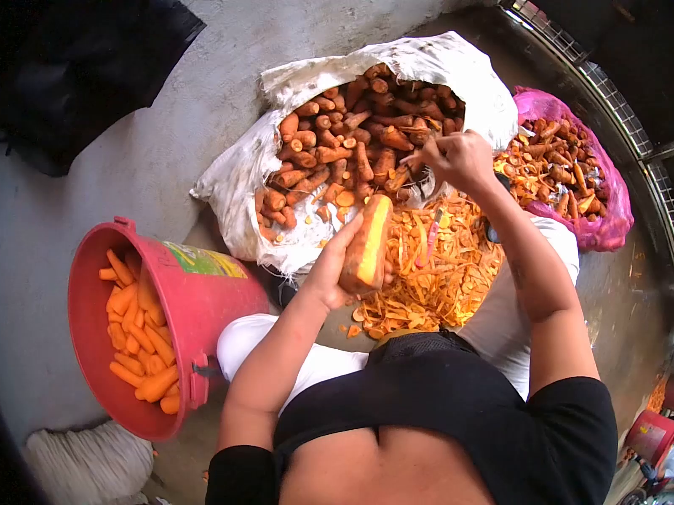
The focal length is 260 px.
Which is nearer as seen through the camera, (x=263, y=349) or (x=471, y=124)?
(x=263, y=349)

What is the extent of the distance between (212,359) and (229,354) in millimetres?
92

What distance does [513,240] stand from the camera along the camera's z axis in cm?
27.7

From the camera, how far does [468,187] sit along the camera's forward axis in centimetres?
29.2

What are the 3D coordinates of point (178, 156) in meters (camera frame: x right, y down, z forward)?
(-0.451, -0.269, 0.587)

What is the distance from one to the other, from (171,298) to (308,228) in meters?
0.553

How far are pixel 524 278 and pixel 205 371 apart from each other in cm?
49.2

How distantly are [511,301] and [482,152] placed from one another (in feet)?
0.758

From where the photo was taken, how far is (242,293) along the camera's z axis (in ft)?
2.097

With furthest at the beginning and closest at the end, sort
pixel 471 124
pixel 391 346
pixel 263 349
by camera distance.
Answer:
pixel 471 124 > pixel 391 346 > pixel 263 349

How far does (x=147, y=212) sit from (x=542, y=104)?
4.664 feet

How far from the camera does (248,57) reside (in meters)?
0.514

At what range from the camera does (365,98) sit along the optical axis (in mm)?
738

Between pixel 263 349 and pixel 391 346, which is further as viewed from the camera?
pixel 391 346

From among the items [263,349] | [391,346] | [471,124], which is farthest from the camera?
[471,124]

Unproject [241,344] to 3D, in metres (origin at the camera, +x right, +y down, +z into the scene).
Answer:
(-0.149, 0.137, 0.357)

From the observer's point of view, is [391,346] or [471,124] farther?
[471,124]

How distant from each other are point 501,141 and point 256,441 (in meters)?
0.911

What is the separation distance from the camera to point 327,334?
2.746 ft

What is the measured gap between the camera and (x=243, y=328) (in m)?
0.387

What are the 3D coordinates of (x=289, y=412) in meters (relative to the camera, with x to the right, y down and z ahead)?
(-0.061, 0.188, 0.260)

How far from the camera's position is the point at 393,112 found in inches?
27.90

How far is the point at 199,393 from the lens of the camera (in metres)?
0.325
